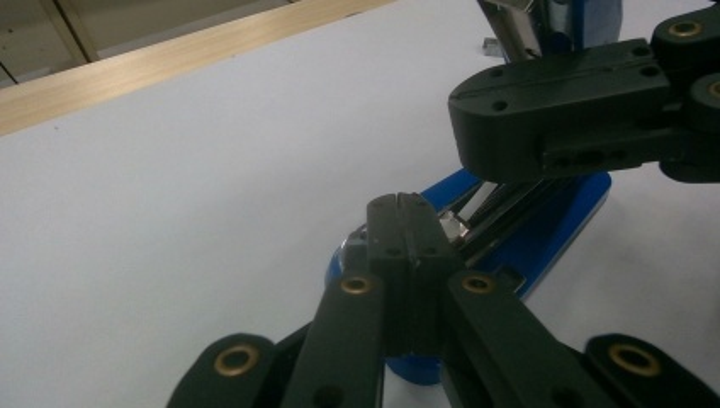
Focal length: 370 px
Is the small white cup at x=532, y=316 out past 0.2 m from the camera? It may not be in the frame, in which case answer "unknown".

unknown

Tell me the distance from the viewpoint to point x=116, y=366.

Close to 0.116 m.

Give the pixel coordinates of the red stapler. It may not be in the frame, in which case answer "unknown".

unknown

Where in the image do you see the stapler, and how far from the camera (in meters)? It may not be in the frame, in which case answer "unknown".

x=551, y=230, 0.143 m

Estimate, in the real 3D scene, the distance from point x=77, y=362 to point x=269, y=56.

About 0.204 m apart.

